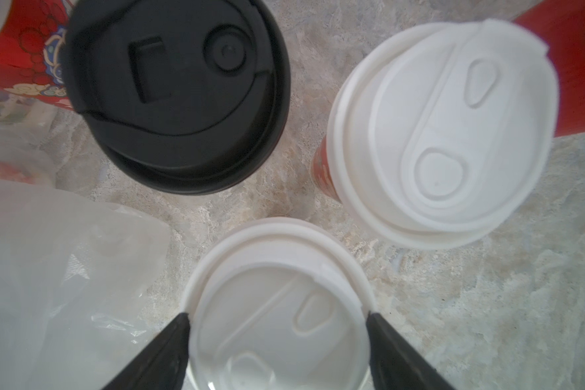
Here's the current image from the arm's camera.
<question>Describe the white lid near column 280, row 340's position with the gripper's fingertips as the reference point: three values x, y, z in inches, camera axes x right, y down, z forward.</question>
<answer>(-0.1, 0.0, -0.3)</answer>
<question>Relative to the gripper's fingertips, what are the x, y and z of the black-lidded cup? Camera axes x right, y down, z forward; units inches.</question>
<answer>(-1.7, -3.8, -0.3)</answer>
